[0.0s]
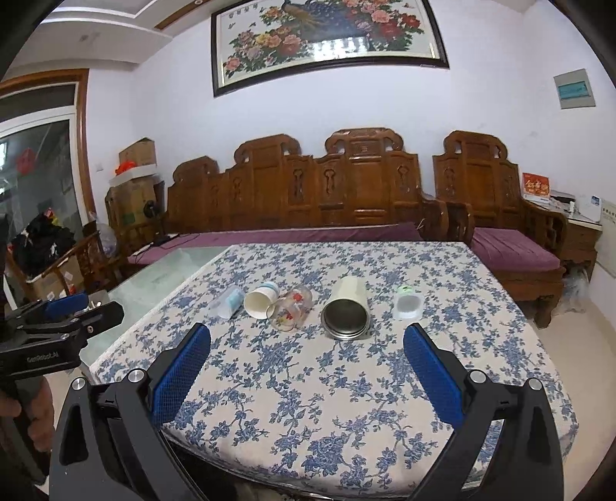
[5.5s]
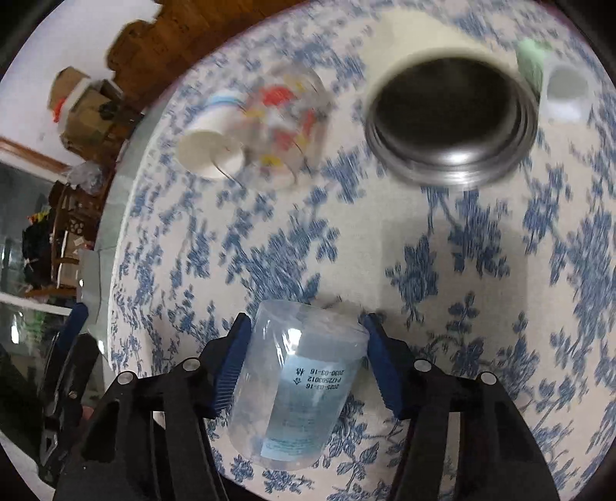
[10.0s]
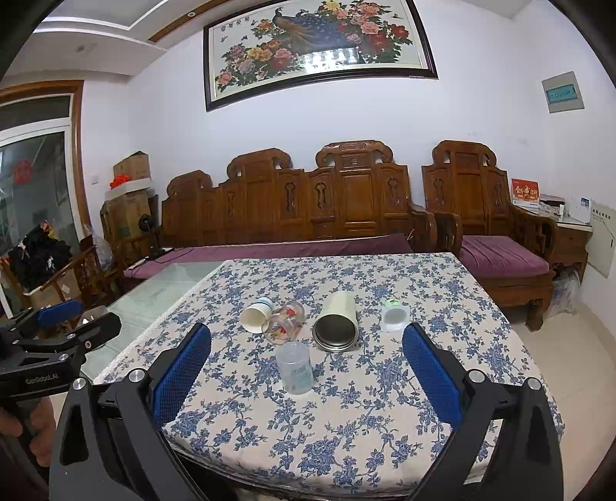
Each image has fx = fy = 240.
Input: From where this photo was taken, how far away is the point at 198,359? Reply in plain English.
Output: Looks like 97 mm.
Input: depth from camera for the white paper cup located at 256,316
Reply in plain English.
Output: About 539 mm.
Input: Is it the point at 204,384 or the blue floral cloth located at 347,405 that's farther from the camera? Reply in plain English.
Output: The point at 204,384 is deeper.
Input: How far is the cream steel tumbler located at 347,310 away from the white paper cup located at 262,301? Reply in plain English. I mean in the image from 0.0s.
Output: They're about 186 mm apart.
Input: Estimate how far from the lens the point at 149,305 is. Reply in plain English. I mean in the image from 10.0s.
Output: Maybe 733 mm.
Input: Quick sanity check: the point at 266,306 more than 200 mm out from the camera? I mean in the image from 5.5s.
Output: No.
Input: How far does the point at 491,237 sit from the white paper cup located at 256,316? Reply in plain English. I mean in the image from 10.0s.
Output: approx 1517 mm
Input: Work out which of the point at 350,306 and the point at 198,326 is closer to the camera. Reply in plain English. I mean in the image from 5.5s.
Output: the point at 350,306
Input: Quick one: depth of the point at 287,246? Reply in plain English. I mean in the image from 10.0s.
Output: Depth: 1545 mm.
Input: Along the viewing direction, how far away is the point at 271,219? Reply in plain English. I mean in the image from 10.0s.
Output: Approximately 1682 mm.
